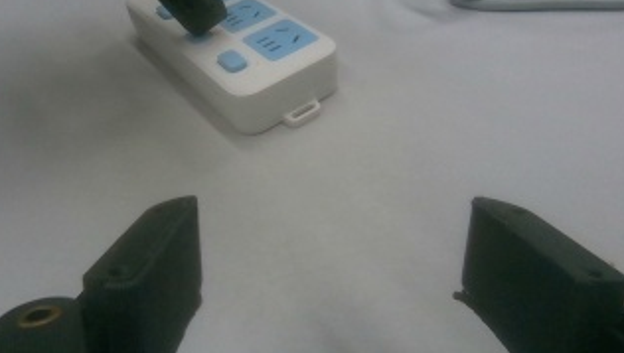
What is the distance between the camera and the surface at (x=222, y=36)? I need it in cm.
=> 25.9 cm.
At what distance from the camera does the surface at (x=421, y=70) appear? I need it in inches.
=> 10.8 in.
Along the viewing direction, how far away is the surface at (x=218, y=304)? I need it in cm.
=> 17.8 cm.
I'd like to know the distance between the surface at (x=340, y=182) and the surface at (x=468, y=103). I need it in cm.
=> 9.3 cm.
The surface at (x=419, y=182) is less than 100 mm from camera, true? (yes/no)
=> No.
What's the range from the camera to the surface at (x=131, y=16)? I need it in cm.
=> 31.1 cm.
